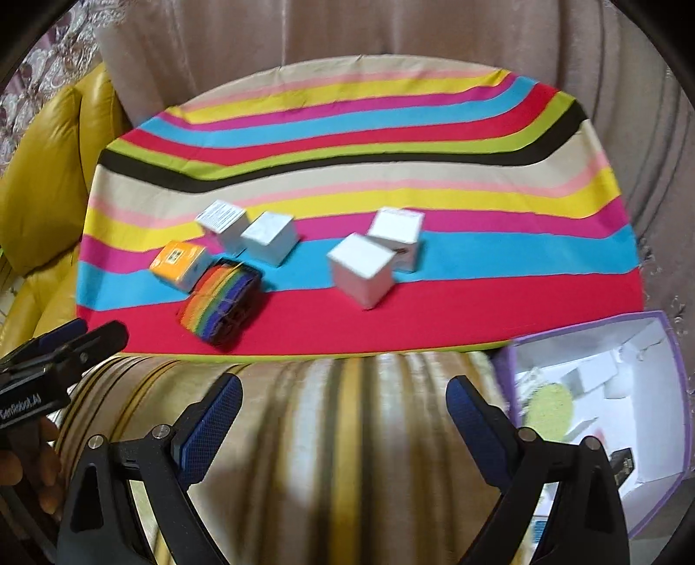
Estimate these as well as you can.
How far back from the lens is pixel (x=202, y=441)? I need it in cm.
6.9 centimetres.
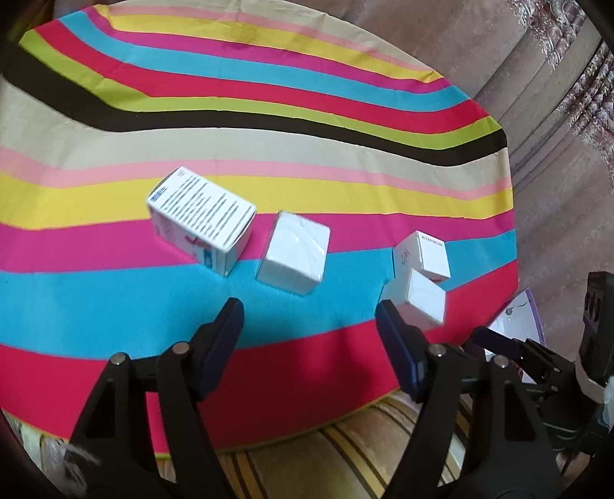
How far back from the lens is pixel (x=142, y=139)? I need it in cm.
18.9 centimetres.
